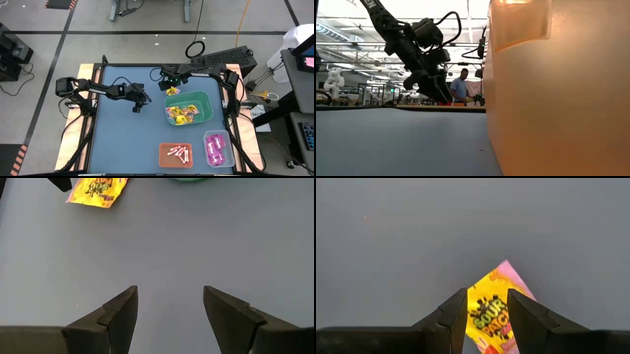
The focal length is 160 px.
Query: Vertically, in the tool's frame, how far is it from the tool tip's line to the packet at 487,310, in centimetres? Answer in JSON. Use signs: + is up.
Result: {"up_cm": -2.9}
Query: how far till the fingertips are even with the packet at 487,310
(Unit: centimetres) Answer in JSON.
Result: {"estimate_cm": 2.1}
